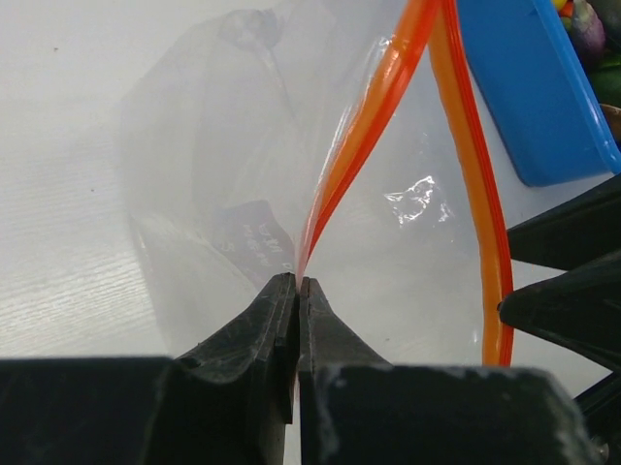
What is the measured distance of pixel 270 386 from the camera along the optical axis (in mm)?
76

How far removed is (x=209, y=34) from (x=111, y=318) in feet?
0.904

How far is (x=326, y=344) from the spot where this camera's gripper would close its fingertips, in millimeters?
63

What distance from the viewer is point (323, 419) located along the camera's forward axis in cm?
3.1

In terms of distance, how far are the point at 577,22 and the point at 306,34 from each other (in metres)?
0.339

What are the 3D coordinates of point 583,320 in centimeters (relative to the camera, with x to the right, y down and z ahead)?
(10.2, 3.3, 15.5)

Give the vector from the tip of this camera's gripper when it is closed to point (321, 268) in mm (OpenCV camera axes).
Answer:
(14, 16, 243)

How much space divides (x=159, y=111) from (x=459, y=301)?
348 mm

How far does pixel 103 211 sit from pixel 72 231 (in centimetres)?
2.7

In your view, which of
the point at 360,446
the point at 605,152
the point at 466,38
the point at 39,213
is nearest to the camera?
the point at 360,446

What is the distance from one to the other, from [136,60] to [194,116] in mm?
70

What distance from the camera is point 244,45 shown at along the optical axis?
416mm

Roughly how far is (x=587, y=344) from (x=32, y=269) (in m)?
0.346

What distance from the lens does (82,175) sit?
0.336 meters

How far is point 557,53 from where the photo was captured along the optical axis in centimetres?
40.6

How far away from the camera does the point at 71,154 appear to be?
0.336m

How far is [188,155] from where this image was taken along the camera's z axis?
1.216 ft

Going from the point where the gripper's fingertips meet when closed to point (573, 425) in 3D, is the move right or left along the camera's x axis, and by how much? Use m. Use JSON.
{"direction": "right", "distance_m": 0.025}

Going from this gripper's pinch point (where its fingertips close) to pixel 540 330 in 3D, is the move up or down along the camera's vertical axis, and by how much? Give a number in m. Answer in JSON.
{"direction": "down", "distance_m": 0.020}

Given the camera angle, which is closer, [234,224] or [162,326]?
[162,326]

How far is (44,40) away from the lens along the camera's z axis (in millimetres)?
349

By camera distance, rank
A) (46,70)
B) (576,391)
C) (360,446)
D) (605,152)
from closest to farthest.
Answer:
1. (360,446)
2. (46,70)
3. (605,152)
4. (576,391)

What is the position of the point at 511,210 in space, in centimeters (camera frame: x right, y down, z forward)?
(23.9, -2.6, 49.7)

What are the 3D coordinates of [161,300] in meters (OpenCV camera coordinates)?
(-0.119, 0.055, 0.336)

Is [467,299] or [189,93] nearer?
[189,93]

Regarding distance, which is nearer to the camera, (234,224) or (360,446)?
(360,446)

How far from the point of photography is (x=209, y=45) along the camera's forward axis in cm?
40.2
